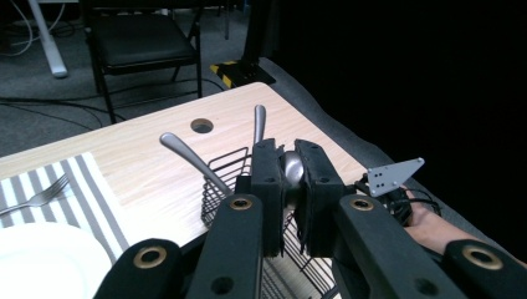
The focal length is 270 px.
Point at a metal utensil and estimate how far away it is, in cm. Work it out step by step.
Location: (169, 140)
Edges: (163, 135), (229, 188)
Span in the image = √((229 − 163)² + (188 − 135)²) = 85 px
Actual span ≈ 10.8 cm
Distance from the camera = focal length × actual span / span in the image = 270 × 10.8 / 85 = 34.3 cm
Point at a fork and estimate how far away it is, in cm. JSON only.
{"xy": [42, 197], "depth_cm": 41.4}
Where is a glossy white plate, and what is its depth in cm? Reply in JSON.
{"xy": [55, 264], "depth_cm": 34.9}
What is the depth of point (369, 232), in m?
0.062
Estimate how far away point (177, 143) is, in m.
0.318
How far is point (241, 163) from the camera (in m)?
0.551
